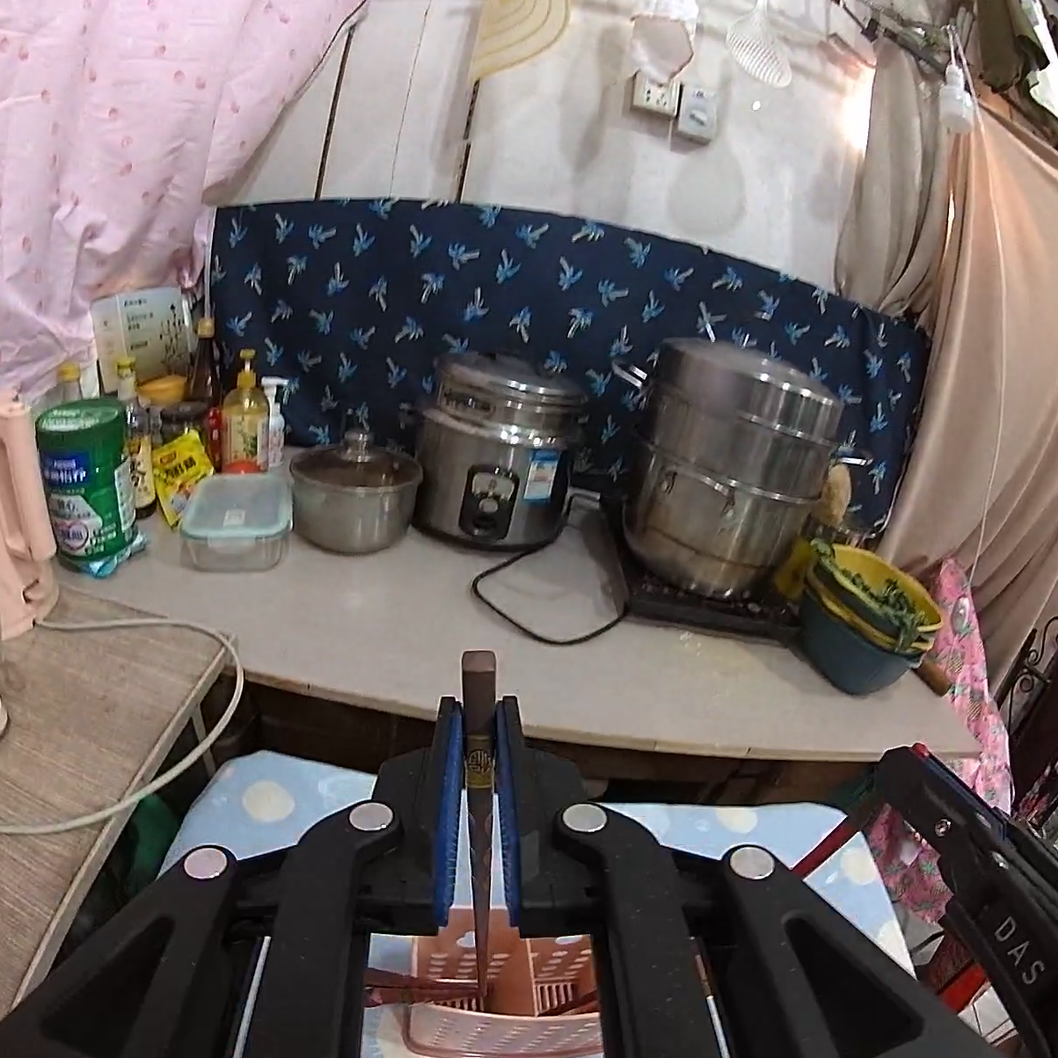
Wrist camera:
I need the width of the small pot @ (352, 493). Reply in plain English.

Something like 0.170 metres.

Please estimate how far the small pot @ (352, 493) lies from the steel steamer pot @ (733, 454). Reply in plain English.

Straight line: 0.481 metres.

Need the farther of the steel steamer pot @ (733, 454) and the rice cooker from the camera. Reply in plain English.

The more distant is the rice cooker.

